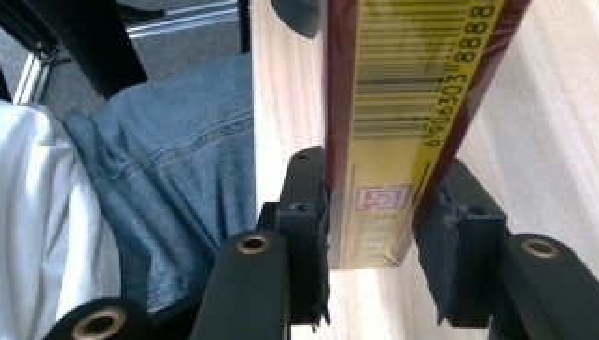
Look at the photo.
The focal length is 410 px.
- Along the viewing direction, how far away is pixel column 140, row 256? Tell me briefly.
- Depth: 275 mm.
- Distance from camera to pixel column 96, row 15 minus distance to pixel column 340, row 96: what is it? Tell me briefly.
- Just about 300 mm.
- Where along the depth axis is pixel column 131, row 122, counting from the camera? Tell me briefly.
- 320 mm from the camera.
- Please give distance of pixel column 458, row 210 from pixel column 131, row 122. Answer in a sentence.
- The distance is about 295 mm.
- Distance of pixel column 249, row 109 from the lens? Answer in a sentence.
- That's 301 mm.
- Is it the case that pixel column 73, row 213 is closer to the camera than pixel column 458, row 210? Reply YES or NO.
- NO
